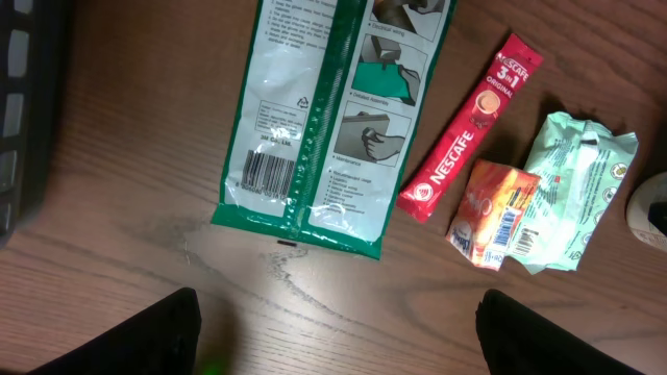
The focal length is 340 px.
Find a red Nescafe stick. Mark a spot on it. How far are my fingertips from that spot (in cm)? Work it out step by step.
Where the fingertips would meet: at (333, 307), depth ≈ 9.5 cm
Red Nescafe stick: at (470, 131), depth ≈ 26.2 cm
Forward = object depth - fingertip depth = 26.2 - 9.5 = 16.7 cm
Right of the fingertips ≈ 10.5 cm
Down from the fingertips ≈ -7.7 cm
Total distance = √(forward² + right² + down²) = √(16.7² + 10.5² + (-7.7)²) = 21.2 cm
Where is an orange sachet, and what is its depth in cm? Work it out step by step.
Location: (495, 213)
Edge pixels: (471, 262), (509, 166)
Size in the image = √((509 - 471)² + (262 - 166)²) = 103 px
Physical size ≈ 7.2 cm
Distance from the camera = focal length × physical size / size in the image = 340 × 7.2 / 103 = 23.8 cm
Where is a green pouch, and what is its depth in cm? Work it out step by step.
Location: (324, 115)
Edge pixels: (241, 93), (415, 130)
Size in the image = √((415 - 241)² + (130 - 93)²) = 178 px
Physical size ≈ 13.1 cm
Distance from the camera = focal length × physical size / size in the image = 340 × 13.1 / 178 = 25.0 cm
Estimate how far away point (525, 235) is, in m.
0.27
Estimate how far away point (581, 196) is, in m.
0.26
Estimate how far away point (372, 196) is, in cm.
26.1
